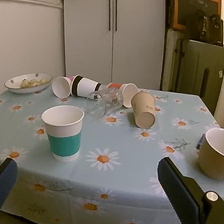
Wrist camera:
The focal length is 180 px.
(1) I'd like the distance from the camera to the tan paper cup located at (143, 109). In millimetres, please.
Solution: 411
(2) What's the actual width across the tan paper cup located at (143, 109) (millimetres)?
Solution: 56
